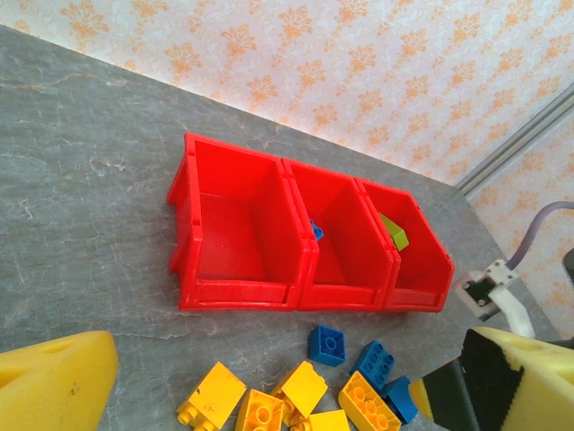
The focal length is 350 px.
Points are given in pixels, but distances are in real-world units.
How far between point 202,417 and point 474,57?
0.750 m

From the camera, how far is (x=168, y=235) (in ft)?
1.241

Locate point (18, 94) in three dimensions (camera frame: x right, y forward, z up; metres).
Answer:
(-0.303, 0.401, 0.140)

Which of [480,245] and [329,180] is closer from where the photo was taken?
[329,180]

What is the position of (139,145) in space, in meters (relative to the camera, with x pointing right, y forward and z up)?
(-0.181, 0.445, 0.090)

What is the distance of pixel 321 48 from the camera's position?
60.3 cm

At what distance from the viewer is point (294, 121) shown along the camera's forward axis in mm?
697

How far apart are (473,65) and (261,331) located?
2.169ft

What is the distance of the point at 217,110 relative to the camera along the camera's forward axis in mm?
585

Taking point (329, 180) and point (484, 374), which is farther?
point (329, 180)

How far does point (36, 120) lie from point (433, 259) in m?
0.528

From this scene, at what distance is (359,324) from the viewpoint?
43.2 cm

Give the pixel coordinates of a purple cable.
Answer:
(538, 215)

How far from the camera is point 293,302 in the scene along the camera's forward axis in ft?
1.166

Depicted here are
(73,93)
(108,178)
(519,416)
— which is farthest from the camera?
(73,93)

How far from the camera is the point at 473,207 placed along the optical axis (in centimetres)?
93.3

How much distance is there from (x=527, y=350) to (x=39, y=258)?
343 mm

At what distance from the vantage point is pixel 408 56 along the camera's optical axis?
64.5 cm
